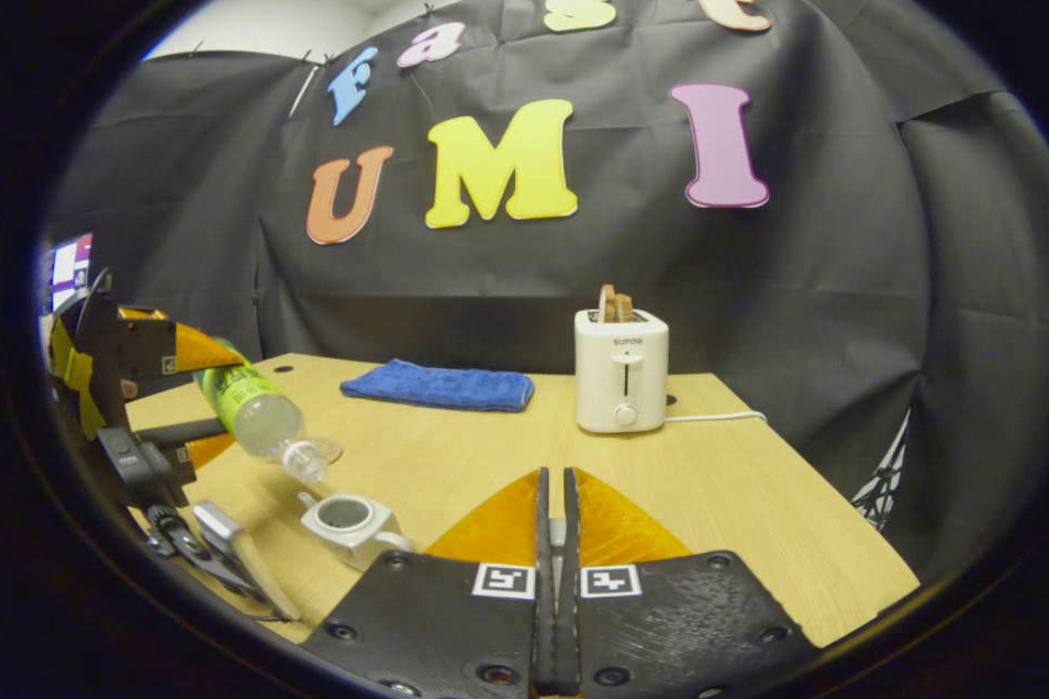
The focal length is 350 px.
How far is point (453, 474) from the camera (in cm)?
34.1
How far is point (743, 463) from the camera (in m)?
0.331
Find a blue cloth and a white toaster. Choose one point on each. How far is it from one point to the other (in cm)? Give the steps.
Blue cloth: at (457, 388), depth ≈ 56.8 cm
White toaster: at (624, 347), depth ≈ 42.2 cm
Difference across the image ≈ 27.2 cm
Depth difference = 56.8 - 42.2 = 14.6 cm
Distance = √(difference across the image² + depth difference²) = √(27.2² + 14.6²) = 30.9 cm
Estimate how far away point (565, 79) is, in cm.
60.2
